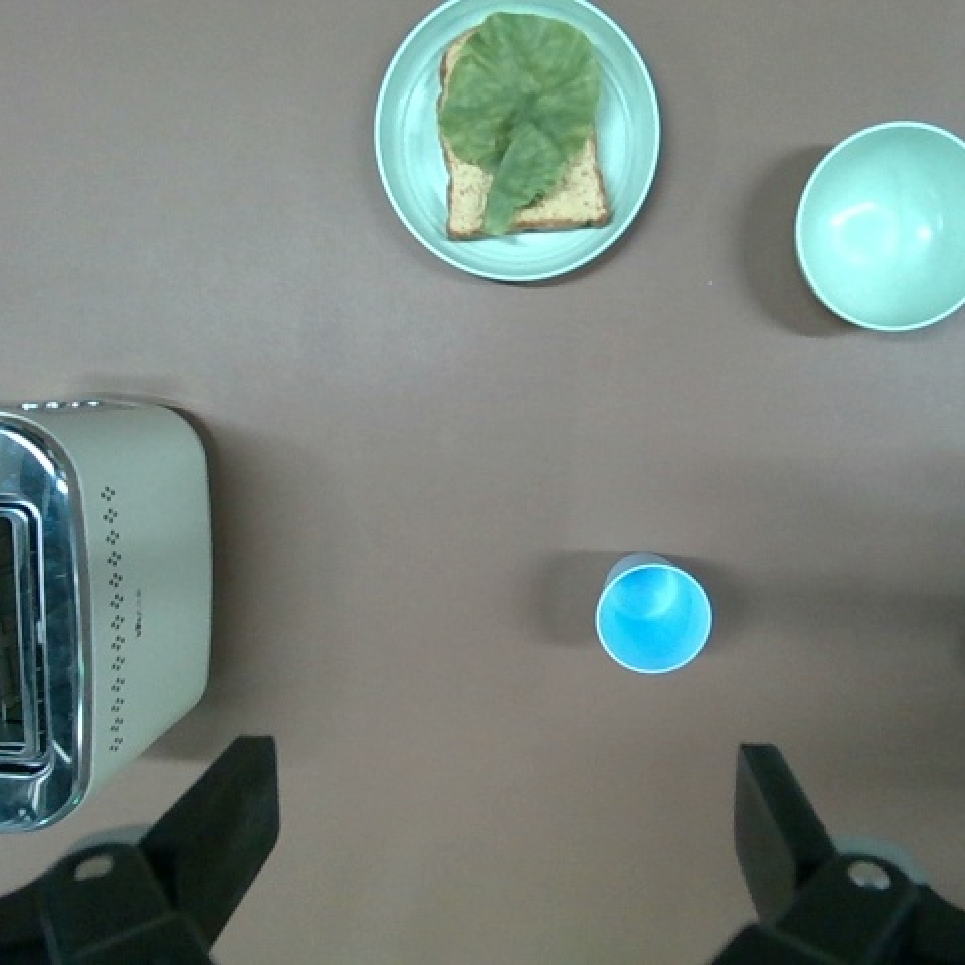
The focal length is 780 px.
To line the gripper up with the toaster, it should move 0.270 metres to the left and 0.026 metres up.
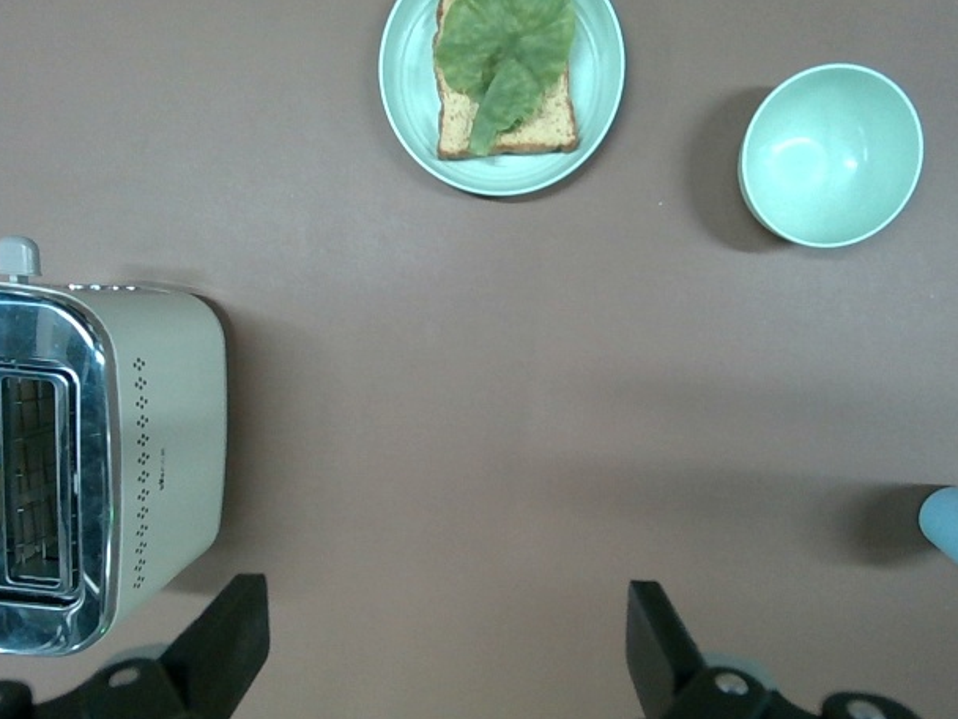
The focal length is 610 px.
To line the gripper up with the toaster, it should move 0.237 metres to the left and 0.046 metres up.
